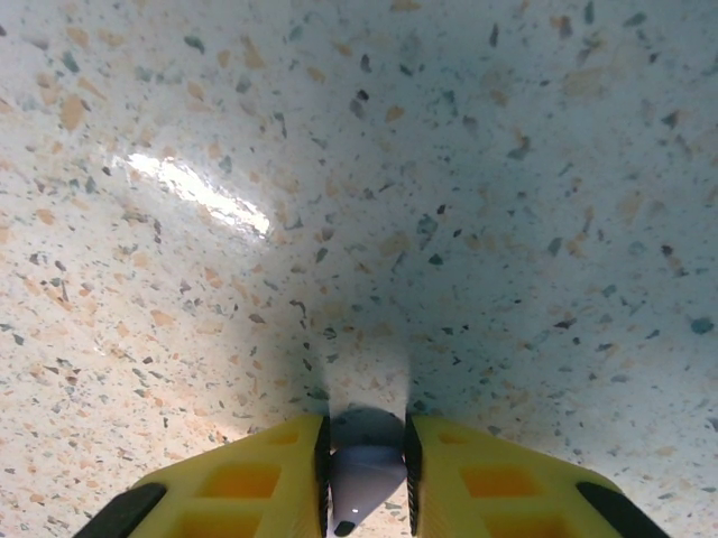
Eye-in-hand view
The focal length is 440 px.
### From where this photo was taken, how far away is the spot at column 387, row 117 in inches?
2.5

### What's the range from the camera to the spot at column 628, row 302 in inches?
2.9

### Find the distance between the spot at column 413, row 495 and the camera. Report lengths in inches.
3.2

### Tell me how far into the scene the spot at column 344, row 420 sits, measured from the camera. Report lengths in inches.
3.6

